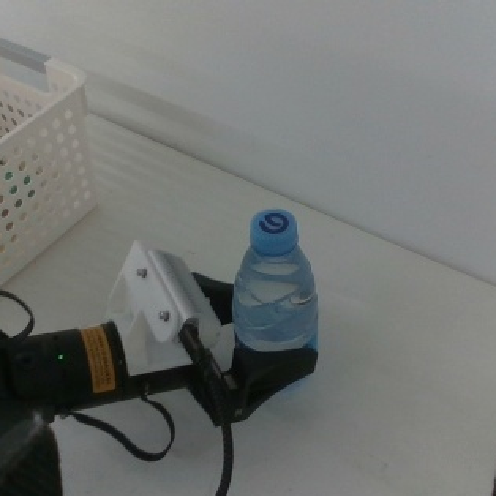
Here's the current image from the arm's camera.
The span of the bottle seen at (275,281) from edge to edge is 5 cm.
